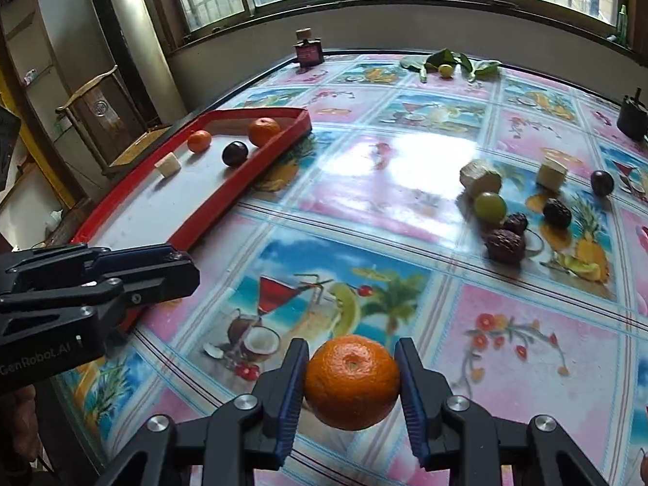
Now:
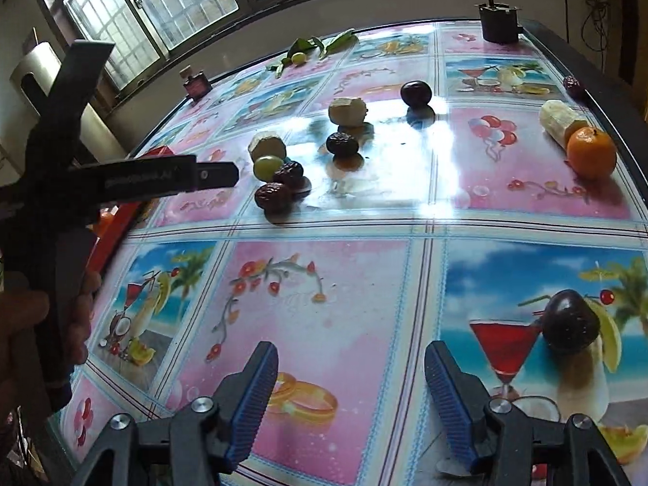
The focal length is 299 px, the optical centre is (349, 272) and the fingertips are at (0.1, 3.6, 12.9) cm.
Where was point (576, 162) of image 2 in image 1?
out of view
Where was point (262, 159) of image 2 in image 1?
[490, 196]
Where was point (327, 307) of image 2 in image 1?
[570, 381]
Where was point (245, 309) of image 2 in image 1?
[491, 368]
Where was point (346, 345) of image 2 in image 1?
[584, 415]
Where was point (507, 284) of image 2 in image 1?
out of view
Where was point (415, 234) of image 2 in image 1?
[621, 329]
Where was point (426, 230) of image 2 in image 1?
[626, 328]
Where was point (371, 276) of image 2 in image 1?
[597, 359]
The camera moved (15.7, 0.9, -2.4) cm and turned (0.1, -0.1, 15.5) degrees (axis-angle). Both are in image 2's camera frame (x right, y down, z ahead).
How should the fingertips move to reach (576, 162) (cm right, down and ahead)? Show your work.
In image 1: out of view, so can't triangulate
Depth ≈ 14.3 cm
Right of the camera ≈ 14.7 cm
Down from the camera ≈ -7.1 cm
Offset = (right, down, depth) - fingertips = (14.7, -7.1, 14.3) - (0.1, 3.6, 12.9) = (14.6, -10.7, 1.4) cm
Between the fingers? no
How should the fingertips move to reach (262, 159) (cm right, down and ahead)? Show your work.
In image 1: (490, 196)
Lens distortion: too large to triangulate
Depth ≈ 22.3 cm
Right of the camera ≈ -7.1 cm
Down from the camera ≈ -9.2 cm
Offset = (right, down, depth) - fingertips = (-7.1, -9.2, 22.3) - (0.1, 3.6, 12.9) = (-7.2, -12.8, 9.4) cm
Between the fingers? no
